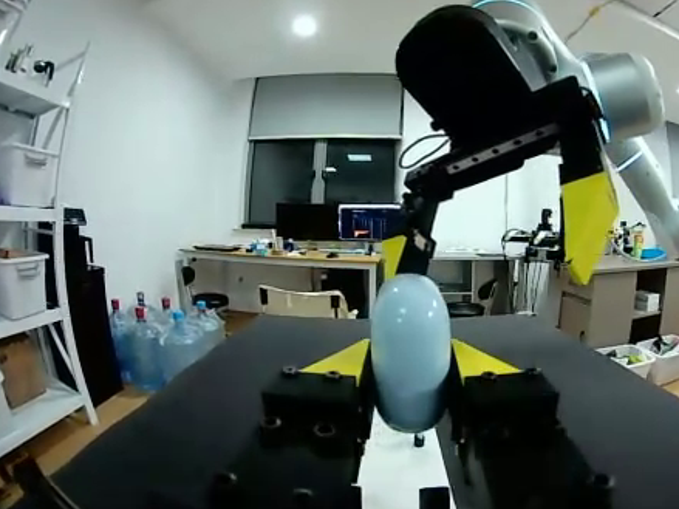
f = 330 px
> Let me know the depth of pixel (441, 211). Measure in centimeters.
288.2
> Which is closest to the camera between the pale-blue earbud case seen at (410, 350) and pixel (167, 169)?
pale-blue earbud case seen at (410, 350)
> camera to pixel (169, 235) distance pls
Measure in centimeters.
239.5
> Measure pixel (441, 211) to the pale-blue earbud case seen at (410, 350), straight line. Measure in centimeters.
297.0
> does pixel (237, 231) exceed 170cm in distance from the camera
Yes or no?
yes
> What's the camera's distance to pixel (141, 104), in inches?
73.2
